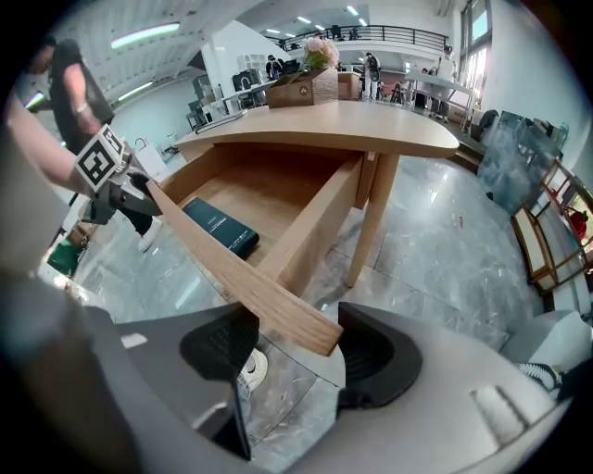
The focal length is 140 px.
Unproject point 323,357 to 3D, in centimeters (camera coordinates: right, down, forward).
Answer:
(7.3, 36.2, 32.7)

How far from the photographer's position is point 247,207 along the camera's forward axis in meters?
0.17

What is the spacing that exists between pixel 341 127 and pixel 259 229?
0.485 ft

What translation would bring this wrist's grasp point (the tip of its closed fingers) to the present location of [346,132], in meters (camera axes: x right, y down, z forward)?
(0.054, -0.154, 0.010)

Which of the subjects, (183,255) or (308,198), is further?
(183,255)

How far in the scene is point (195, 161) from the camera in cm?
25.2

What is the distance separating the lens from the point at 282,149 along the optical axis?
31.3 cm

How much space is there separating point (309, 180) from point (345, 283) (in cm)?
39.3

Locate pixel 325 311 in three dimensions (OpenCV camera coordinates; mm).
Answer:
(86, 249, 412)

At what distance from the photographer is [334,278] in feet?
1.56

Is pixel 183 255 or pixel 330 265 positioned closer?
pixel 330 265

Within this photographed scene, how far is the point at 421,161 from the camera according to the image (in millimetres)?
938

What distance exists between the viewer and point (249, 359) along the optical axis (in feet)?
1.00

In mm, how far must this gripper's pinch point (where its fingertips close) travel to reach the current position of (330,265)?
423

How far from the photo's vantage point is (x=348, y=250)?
20.96 inches

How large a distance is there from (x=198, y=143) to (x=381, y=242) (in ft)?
2.31

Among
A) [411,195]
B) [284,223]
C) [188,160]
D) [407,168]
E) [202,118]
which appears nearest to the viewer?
[284,223]

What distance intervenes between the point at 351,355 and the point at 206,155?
40.8 centimetres

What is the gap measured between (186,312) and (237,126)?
26.52 inches

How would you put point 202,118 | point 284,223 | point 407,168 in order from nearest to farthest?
point 284,223 → point 407,168 → point 202,118

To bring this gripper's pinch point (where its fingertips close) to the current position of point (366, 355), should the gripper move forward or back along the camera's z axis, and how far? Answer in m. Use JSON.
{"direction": "back", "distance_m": 0.053}

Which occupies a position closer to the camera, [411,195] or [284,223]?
[284,223]

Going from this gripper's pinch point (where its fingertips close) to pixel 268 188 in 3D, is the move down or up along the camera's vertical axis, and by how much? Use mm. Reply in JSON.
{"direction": "up", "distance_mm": 119}

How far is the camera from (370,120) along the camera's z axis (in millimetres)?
151

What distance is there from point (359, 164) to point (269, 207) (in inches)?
4.93

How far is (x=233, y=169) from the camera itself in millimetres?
309

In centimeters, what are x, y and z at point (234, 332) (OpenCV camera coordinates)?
(-3.4, 5.2, 6.1)
